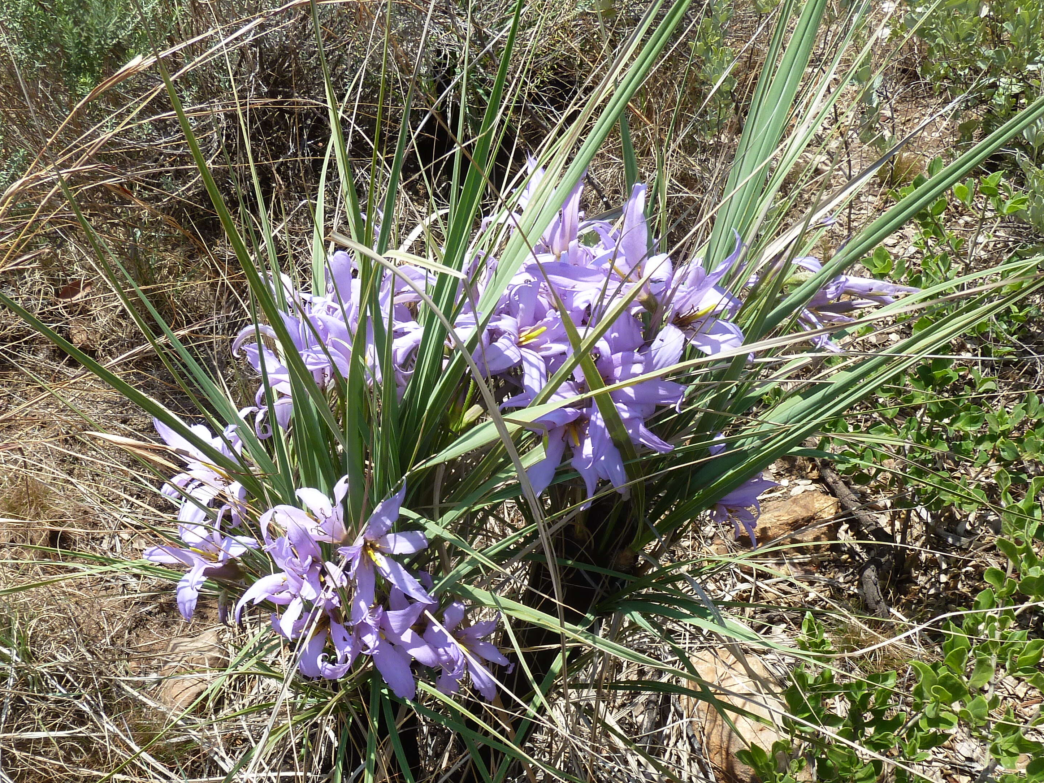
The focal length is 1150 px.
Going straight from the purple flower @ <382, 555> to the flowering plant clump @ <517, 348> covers 15.9 centimeters.
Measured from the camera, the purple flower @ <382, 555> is 74.7 centimeters away.
